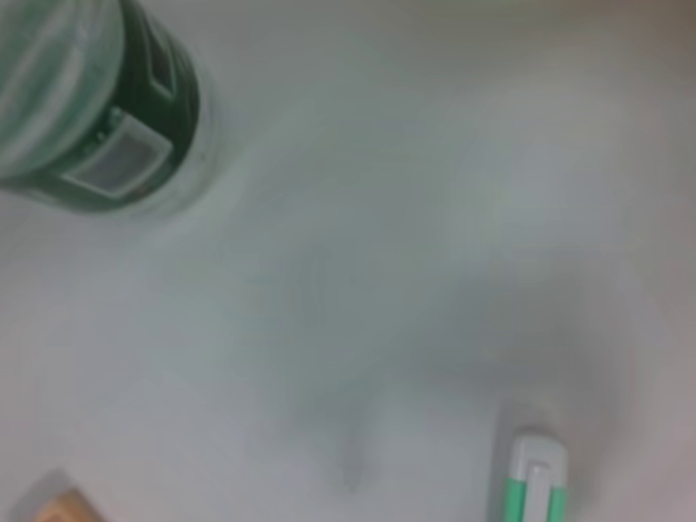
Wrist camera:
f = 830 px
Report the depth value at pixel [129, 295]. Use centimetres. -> about 25.4 cm
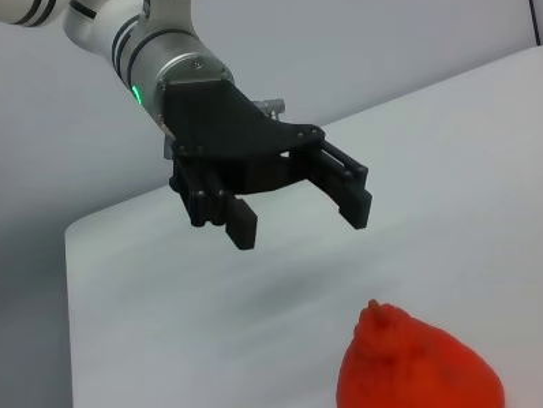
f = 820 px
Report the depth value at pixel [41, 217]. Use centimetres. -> about 89.2 cm
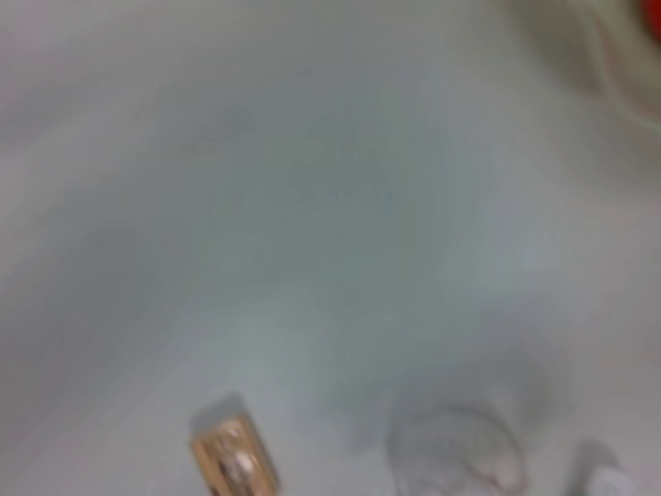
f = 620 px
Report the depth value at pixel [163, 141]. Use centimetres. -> about 27.6 cm
